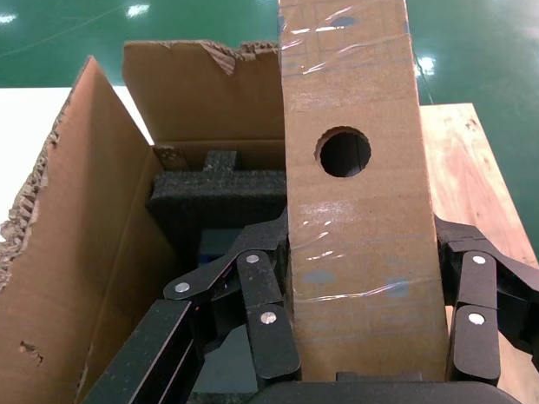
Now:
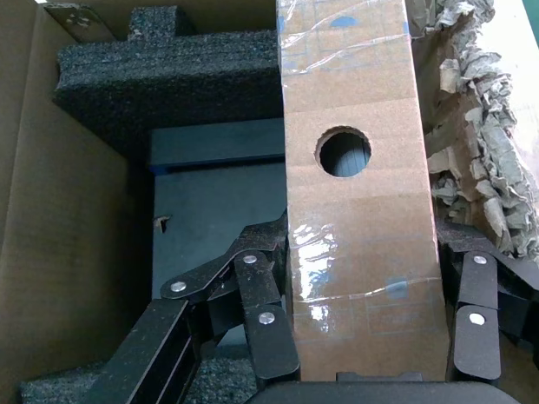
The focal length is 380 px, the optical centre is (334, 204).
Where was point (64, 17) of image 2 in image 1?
[161, 153]
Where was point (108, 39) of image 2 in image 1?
[188, 169]
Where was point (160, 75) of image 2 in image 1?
[221, 194]
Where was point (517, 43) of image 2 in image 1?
[489, 181]
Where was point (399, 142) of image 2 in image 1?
moved
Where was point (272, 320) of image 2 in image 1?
on the gripper
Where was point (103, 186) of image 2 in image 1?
[159, 268]
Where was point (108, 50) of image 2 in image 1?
[189, 176]
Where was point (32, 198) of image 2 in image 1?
[123, 269]
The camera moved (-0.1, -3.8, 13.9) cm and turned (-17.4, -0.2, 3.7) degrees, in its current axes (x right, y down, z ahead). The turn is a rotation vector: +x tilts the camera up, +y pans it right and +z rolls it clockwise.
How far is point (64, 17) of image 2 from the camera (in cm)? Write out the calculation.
Same point in image 1: (161, 153)
Lens distortion: small
Without the rotation = (161, 153) rotated by (17.4, 0.2, -3.7) degrees = (140, 40)
Parallax in x = 140 - 64 = 76 px
Pixels from centre = 140 - 334 = -194 px
Depth = (focal length · move right - pixels from centre · move ahead) / parallax = (380 · (-0.1) - (-194) · 13.9) / 76 = (-38 - (-2696.6)) / 76 = 2658.6 / 76 = 35.0 cm
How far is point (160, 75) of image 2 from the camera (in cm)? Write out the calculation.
Same point in image 1: (221, 194)
Lens distortion: small
Without the rotation = (221, 194) rotated by (17.4, 0.2, -3.7) degrees = (212, 82)
Parallax in x = 212 - 160 = 52 px
Pixels from centre = 212 - 334 = -122 px
Depth = (focal length · move right - pixels from centre · move ahead) / parallax = (380 · (-0.1) - (-122) · 13.9) / 52 = (-38 - (-1695.8)) / 52 = 1657.8 / 52 = 31.9 cm
